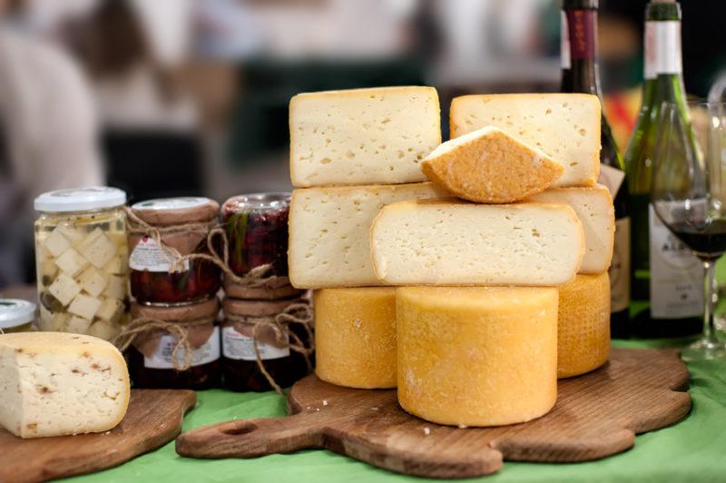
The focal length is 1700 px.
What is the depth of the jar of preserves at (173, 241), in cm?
139.1
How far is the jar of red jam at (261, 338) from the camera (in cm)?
140.1
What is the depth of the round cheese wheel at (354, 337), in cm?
136.9
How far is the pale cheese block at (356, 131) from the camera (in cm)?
136.6
